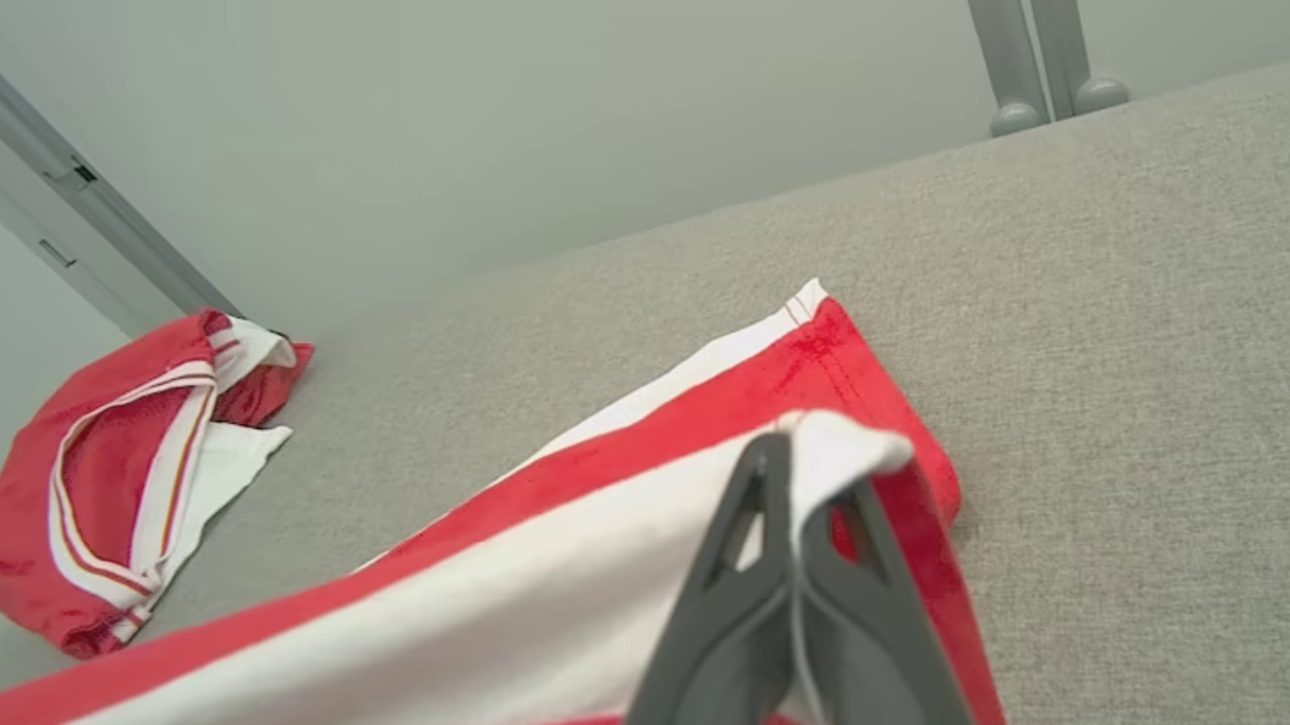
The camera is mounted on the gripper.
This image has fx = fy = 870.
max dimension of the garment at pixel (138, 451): 19.9 centimeters
